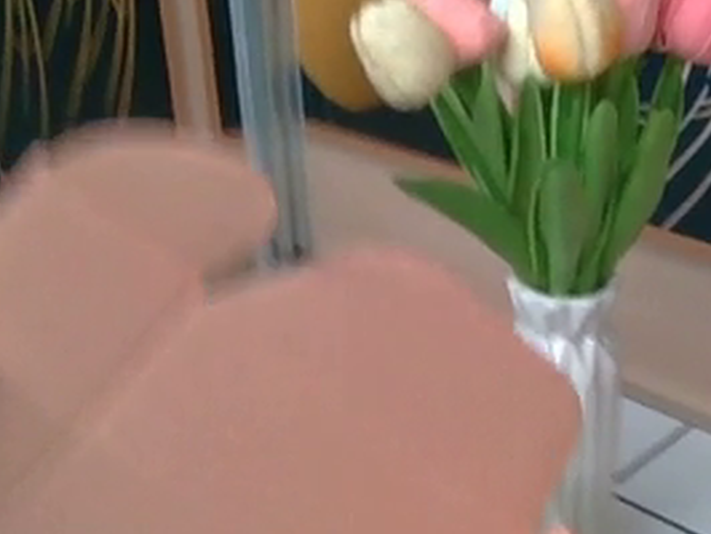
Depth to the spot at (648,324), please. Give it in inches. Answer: 29.1 inches
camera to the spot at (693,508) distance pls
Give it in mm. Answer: 604 millimetres
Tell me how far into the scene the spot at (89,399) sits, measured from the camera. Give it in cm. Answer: 21.3 centimetres
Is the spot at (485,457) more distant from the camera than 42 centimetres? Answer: no
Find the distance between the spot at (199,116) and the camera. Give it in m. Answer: 0.945 metres
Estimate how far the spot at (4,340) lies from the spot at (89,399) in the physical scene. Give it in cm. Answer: 1.9 centimetres
